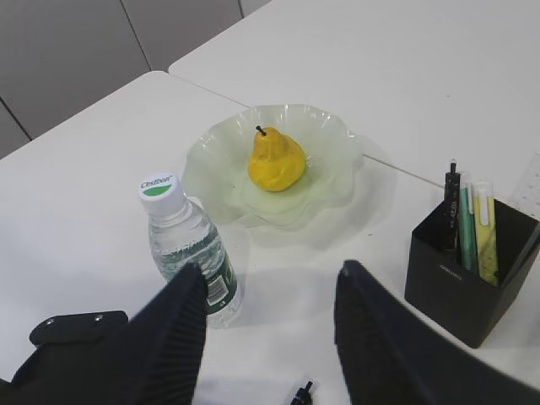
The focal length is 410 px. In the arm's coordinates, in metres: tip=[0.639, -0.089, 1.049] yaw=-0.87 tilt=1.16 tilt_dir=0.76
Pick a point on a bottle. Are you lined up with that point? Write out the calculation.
Bottle: pixel (184, 236)
Going straight down, the gripper lands: below the picture
Offset right in the picture ≈ -0.088 m
Offset up in the picture ≈ 0.133 m
Picture right, in the arm's axes = (cos(yaw), sin(yaw)) = (cos(-0.87), sin(-0.87)) = (0.645, -0.764)
Picture up, in the arm's axes = (-sin(yaw), cos(yaw)) = (0.764, 0.645)
Move = offset right · picture right + offset up · picture up = -0.088 · (0.645, -0.764) + 0.133 · (0.764, 0.645) = (0.045, 0.153) m
Target = tip + move = (0.639, -0.089) + (0.045, 0.153) = (0.684, 0.064) m
Distance to move = √(0.045² + 0.153²) = 0.159 m
Lined up (within 0.02 m)? 0.159 ≥ 0.02, so no
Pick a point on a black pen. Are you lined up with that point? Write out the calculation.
Black pen: pixel (452, 176)
Going straight down, the gripper lands: below the picture
Offset right in the picture ≈ 0.133 m
Offset up in the picture ≈ 0.167 m
Picture right, in the arm's axes = (cos(yaw), sin(yaw)) = (cos(-0.87), sin(-0.87)) = (0.645, -0.764)
Picture up, in the arm's axes = (-sin(yaw), cos(yaw)) = (0.764, 0.645)
Move = offset right · picture right + offset up · picture up = 0.133 · (0.645, -0.764) + 0.167 · (0.764, 0.645) = (0.213, 0.006) m
Target = tip + move = (0.639, -0.089) + (0.213, 0.006) = (0.852, -0.083) m
Distance to move = √(0.213² + 0.006²) = 0.213 m
Lined up (within 0.02 m)? 0.213 ≥ 0.02, so no
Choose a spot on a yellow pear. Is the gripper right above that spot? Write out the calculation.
Yellow pear: pixel (276, 166)
Going straight down, the gripper lands: below the picture
Offset right in the picture ≈ -0.019 m
Offset up in the picture ≈ 0.288 m
Picture right, in the arm's axes = (cos(yaw), sin(yaw)) = (cos(-0.87), sin(-0.87)) = (0.645, -0.764)
Picture up, in the arm's axes = (-sin(yaw), cos(yaw)) = (0.764, 0.645)
Move = offset right · picture right + offset up · picture up = -0.019 · (0.645, -0.764) + 0.288 · (0.764, 0.645) = (0.208, 0.200) m
Target = tip + move = (0.639, -0.089) + (0.208, 0.200) = (0.847, 0.111) m
Distance to move = √(0.208² + 0.200²) = 0.289 m
Lined up (within 0.02 m)? 0.289 ≥ 0.02, so no
